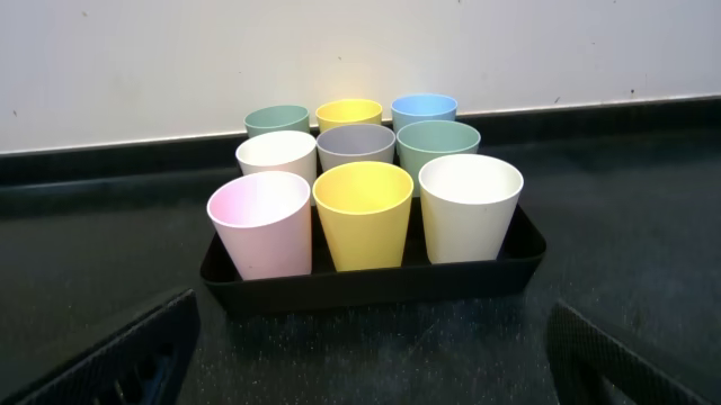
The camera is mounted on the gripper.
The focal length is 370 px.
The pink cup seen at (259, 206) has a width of 6.4 cm.
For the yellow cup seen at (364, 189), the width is 6.2 cm.
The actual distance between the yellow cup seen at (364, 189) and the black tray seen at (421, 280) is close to 8.7 cm.
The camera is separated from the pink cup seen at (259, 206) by 30.2 cm.
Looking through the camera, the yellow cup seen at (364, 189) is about 30.5 cm away.
